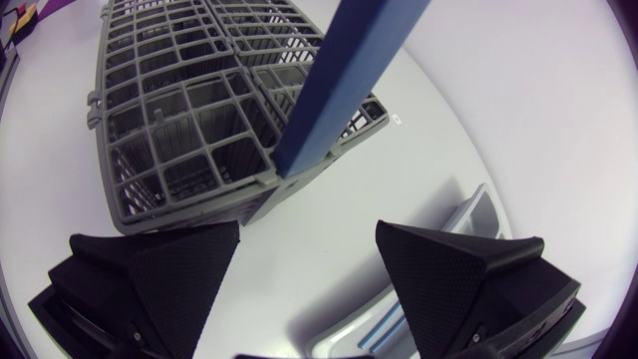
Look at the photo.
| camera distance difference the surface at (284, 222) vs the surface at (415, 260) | 13.6 cm |
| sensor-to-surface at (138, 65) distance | 7.9 cm |
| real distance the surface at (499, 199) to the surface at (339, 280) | 52.8 cm |
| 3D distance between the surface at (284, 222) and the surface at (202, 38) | 16.4 cm |
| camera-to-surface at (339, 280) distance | 19.9 cm |
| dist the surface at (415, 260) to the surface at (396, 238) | 1.6 cm |
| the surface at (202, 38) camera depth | 10.3 cm |
